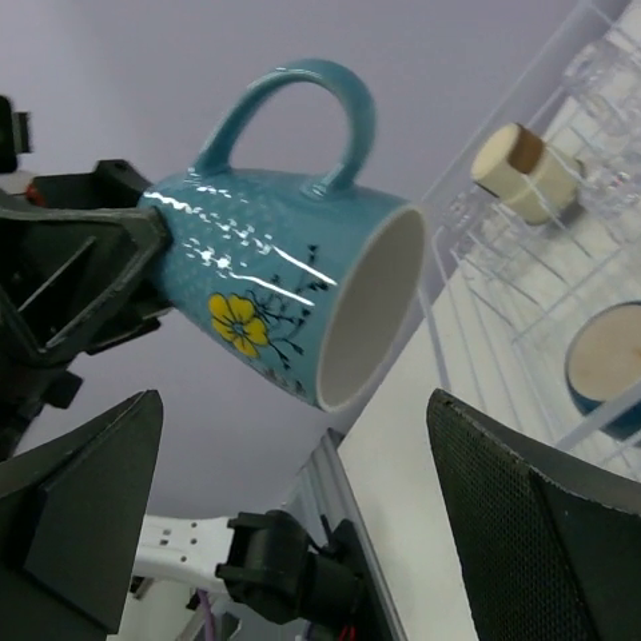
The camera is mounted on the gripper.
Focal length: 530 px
**Question:** do i go right to grab the cup seen at (630, 337)?
**Answer:** yes

**Question:** tcp to the light blue mug seen at (295, 267) along the approach axis, how far
Reply in plain English.
**Answer:** 32mm from the fingertips.

**Question:** Find the distance between the cup seen at (630, 337) and the camera. Reply in plain English.
**Answer:** Roughly 294mm from the viewpoint.

